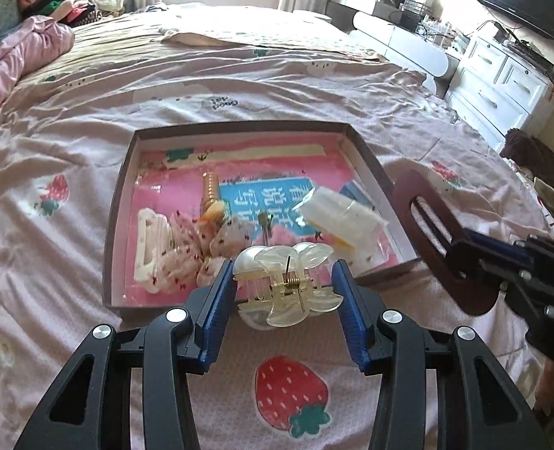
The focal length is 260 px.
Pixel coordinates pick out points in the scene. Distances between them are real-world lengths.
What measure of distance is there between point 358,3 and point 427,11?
635 mm

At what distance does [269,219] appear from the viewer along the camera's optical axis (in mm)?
237

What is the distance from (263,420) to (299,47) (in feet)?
2.886

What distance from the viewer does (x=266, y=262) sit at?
0.332 ft

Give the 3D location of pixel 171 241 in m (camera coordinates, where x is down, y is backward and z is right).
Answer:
(0.015, -0.208, -0.090)

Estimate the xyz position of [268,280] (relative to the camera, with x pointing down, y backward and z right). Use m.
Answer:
(0.022, -0.102, -0.003)

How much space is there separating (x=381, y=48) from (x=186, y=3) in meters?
1.857

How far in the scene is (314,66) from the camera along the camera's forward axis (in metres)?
0.532

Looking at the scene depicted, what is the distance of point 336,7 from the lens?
1866 mm

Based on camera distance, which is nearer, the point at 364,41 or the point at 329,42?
the point at 329,42

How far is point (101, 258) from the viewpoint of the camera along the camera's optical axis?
0.211 meters

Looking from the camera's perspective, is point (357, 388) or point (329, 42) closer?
point (357, 388)

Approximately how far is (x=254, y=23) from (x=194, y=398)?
47.37 inches

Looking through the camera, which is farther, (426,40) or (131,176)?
(426,40)

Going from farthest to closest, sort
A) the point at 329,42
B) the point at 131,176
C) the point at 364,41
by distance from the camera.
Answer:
the point at 364,41 > the point at 329,42 > the point at 131,176

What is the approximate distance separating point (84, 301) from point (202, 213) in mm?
149

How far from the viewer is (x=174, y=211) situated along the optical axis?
10.18 inches

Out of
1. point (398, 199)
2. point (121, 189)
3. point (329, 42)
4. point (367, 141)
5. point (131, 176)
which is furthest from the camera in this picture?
point (329, 42)

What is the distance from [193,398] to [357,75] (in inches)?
28.28

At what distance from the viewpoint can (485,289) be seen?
0.104 m

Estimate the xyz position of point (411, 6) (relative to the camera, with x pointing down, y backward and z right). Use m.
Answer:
(-1.749, -1.310, 1.090)

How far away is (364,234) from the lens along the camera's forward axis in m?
0.226

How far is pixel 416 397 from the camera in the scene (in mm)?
46
